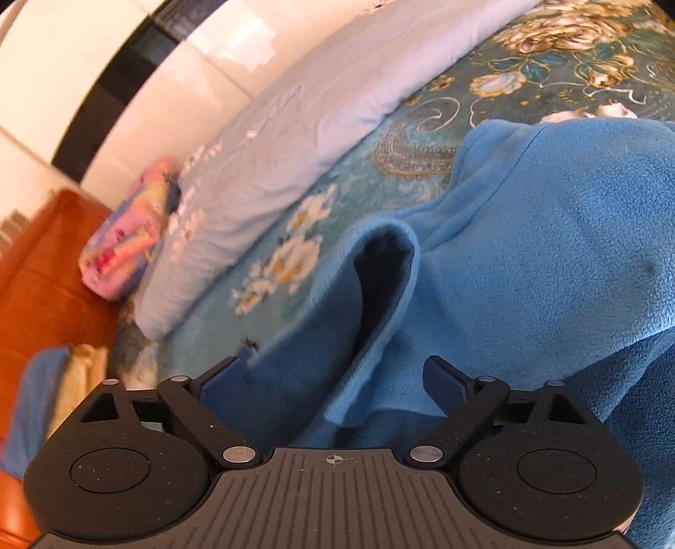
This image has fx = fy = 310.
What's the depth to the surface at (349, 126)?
42.1 cm
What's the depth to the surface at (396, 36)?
46.2 cm
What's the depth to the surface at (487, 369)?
14.2 cm
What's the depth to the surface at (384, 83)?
39.9 cm
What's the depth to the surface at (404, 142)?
36.4 cm
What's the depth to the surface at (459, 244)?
17.7 cm
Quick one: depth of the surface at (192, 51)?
118.1 cm
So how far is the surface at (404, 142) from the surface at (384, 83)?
13.0 cm
